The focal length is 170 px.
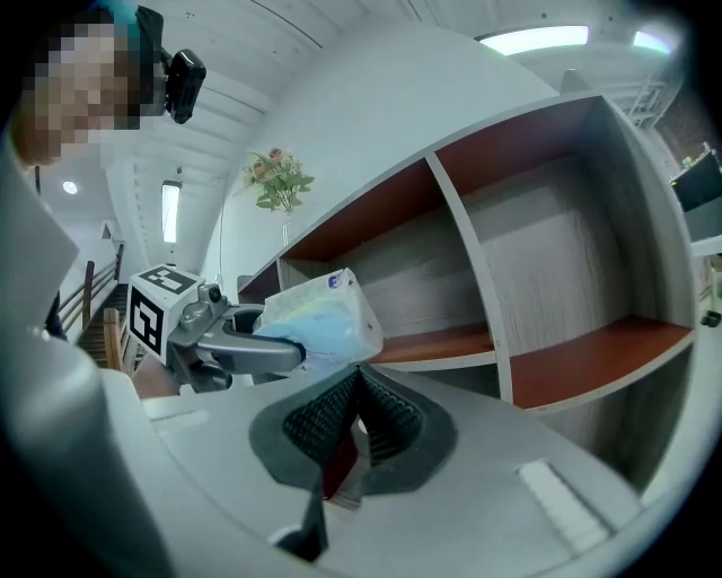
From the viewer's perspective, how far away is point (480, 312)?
233 millimetres

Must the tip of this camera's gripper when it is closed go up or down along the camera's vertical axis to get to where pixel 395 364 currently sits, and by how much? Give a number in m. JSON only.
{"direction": "down", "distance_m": 0.035}

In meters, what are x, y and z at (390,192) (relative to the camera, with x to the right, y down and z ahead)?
(0.041, -0.123, 0.211)

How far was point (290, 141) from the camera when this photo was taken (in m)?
0.581

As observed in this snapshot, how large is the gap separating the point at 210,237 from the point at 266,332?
8.069ft

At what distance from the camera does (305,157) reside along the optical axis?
0.501 metres

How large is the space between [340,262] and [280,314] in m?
0.235

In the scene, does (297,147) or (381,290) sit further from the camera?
(297,147)

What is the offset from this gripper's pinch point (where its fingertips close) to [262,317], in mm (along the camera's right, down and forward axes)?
(-109, -13, 77)

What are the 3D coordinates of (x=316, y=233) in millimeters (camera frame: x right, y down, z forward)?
(-73, -86, 274)

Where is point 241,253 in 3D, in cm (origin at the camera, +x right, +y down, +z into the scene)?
(-67.9, -17.7, 85.8)

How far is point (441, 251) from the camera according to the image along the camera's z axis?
10.55 inches

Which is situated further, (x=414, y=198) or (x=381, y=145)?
(x=381, y=145)

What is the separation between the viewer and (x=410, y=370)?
16.5 centimetres

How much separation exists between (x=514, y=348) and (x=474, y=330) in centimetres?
8.6

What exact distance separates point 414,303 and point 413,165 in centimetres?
21.5

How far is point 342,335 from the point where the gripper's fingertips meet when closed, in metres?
0.035

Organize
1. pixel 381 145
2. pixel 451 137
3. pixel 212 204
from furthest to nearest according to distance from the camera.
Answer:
pixel 212 204 > pixel 381 145 > pixel 451 137

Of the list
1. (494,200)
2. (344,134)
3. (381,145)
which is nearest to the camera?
(494,200)

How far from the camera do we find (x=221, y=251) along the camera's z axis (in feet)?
4.031

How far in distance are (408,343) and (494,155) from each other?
0.286 metres

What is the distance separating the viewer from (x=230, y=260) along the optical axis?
3.351 ft

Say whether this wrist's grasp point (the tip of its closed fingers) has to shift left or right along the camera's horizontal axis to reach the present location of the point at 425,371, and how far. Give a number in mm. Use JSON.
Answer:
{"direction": "right", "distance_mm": 125}

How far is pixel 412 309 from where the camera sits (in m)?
0.297

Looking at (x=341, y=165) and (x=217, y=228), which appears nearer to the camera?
(x=341, y=165)

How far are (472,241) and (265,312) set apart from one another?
232 mm

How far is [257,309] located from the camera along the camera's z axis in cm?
19.8
